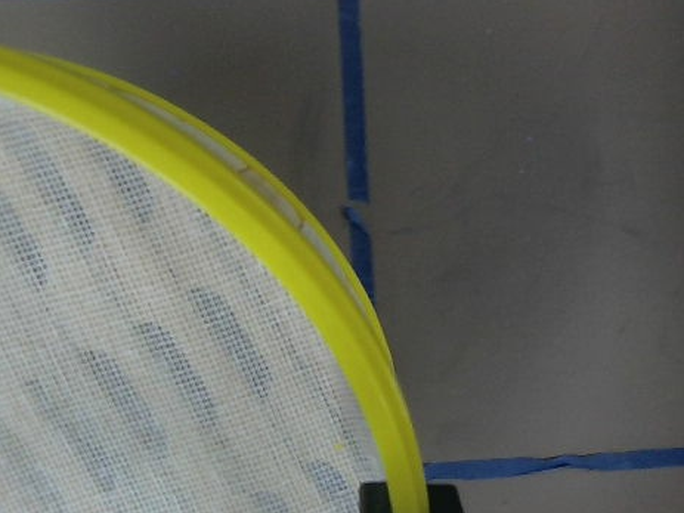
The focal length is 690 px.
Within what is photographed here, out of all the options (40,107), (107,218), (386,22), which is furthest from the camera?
(386,22)

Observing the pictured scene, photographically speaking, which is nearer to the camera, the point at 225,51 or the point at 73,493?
the point at 73,493

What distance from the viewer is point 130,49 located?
318 millimetres

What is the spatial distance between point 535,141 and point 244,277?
211mm

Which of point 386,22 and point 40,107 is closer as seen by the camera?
point 40,107

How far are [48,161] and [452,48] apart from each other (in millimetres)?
217

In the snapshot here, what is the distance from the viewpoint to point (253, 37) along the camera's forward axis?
1.044ft

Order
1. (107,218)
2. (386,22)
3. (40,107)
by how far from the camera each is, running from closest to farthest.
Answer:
1. (40,107)
2. (107,218)
3. (386,22)

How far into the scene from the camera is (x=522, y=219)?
32.5 cm

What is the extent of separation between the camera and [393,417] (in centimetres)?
12.3

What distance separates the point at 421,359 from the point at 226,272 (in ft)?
0.629

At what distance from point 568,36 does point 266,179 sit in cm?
24.5

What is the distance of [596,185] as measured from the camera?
324 mm

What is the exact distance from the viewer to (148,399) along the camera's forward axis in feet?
0.543

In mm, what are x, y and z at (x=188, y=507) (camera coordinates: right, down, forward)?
(-38, 62, 169)

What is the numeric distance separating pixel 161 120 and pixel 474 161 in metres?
0.229

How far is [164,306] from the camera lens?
0.159 meters

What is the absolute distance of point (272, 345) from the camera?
157 millimetres

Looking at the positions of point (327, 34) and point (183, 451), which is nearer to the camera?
point (183, 451)

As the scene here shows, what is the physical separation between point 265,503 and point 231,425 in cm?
2.1

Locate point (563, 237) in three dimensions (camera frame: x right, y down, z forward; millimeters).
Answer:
(106, -9, 326)

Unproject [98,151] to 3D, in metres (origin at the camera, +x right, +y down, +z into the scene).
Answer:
(-0.053, -0.023, 0.151)

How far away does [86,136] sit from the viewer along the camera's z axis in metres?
0.150
